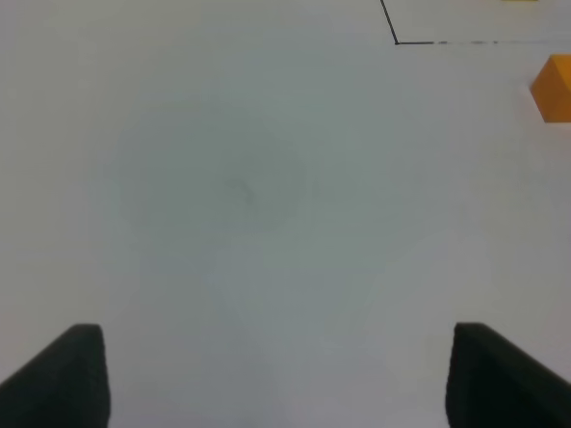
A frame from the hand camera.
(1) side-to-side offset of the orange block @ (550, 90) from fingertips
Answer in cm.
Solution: right: 22.4
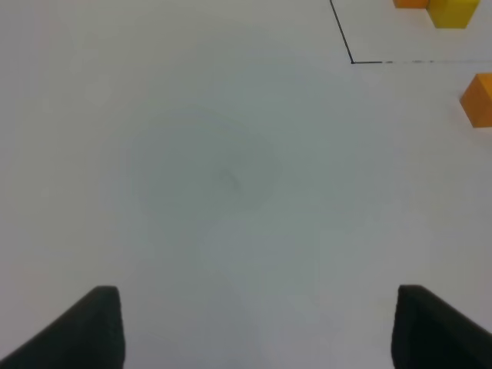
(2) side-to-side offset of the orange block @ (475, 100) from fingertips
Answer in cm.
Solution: right: 22.4
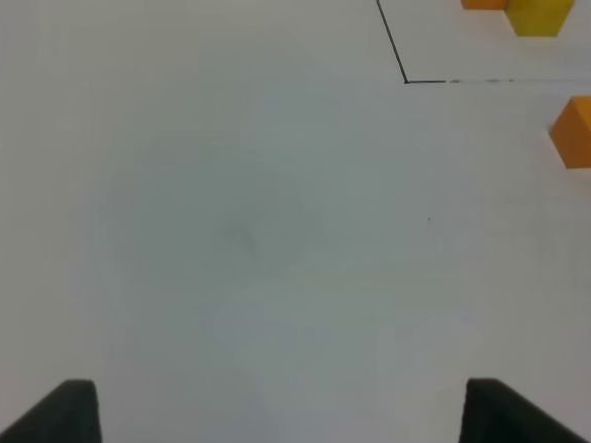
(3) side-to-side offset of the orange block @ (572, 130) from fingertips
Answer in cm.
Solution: right: 22.5
